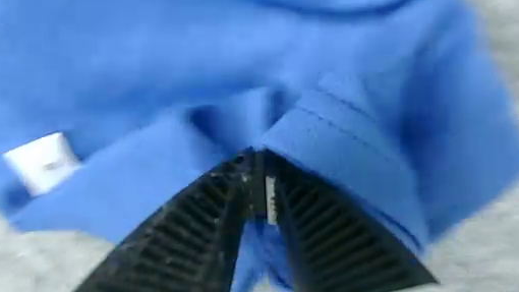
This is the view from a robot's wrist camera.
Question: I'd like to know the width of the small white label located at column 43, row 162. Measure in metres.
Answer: 0.020

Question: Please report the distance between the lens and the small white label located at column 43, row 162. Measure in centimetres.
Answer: 15.0

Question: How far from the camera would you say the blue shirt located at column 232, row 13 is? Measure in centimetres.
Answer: 13.7

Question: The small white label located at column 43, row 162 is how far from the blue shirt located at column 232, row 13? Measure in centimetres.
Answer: 7.9

